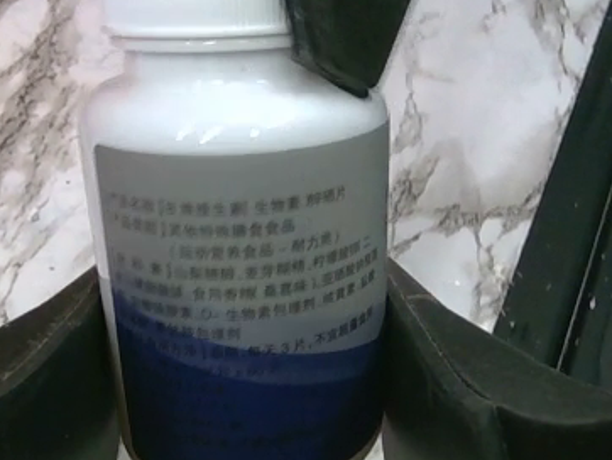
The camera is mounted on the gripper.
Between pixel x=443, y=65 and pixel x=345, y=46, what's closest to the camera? pixel x=345, y=46
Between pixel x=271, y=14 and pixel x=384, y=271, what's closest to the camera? pixel x=271, y=14
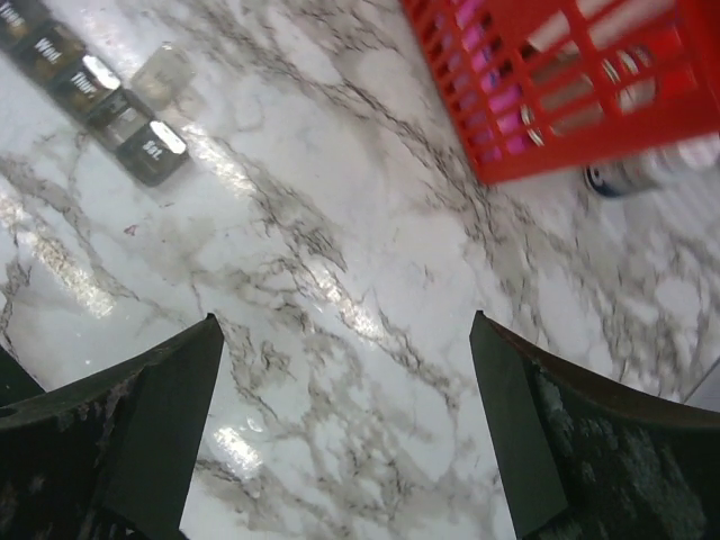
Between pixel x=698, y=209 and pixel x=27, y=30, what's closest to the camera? pixel x=27, y=30
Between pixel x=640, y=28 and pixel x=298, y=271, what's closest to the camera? pixel x=640, y=28
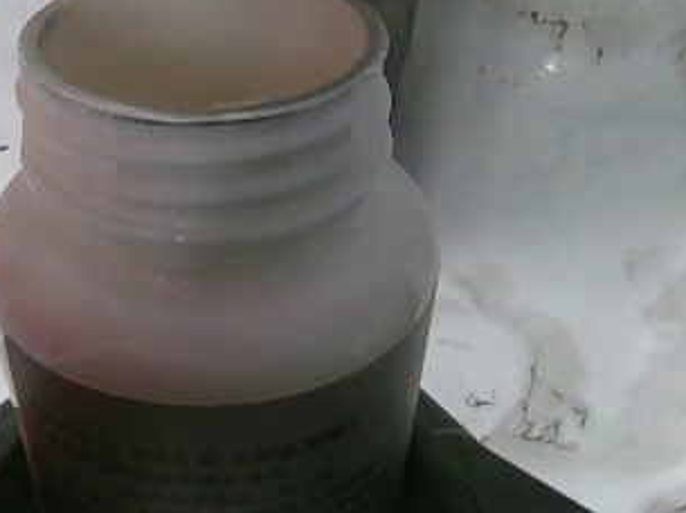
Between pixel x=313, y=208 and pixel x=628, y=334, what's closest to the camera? pixel x=313, y=208
